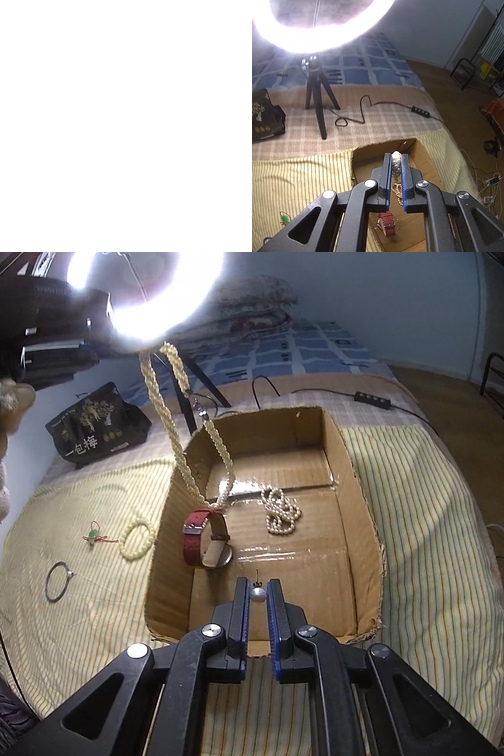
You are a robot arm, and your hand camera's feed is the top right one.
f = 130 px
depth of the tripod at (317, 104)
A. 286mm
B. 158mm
A.
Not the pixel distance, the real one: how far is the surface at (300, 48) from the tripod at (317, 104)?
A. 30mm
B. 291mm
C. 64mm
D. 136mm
D.
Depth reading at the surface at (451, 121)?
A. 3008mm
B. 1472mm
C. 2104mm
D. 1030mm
D.
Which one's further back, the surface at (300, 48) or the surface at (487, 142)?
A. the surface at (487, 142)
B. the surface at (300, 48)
A.
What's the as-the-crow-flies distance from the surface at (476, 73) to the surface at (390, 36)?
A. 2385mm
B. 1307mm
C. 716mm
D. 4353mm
B.
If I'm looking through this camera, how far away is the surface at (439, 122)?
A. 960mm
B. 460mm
B.
